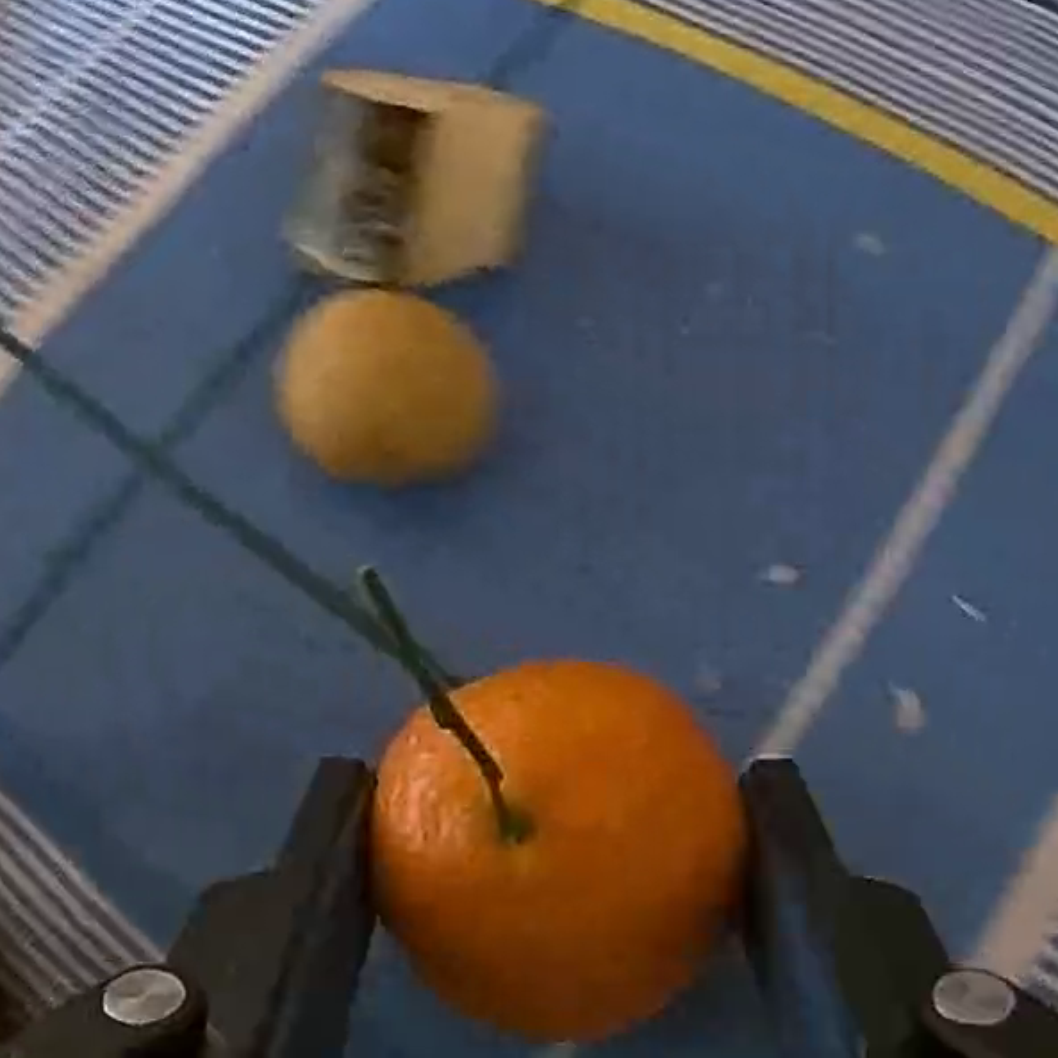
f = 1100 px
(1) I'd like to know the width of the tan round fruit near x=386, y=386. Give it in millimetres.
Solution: 29 mm
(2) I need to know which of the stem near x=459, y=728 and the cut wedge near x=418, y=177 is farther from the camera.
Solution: The cut wedge
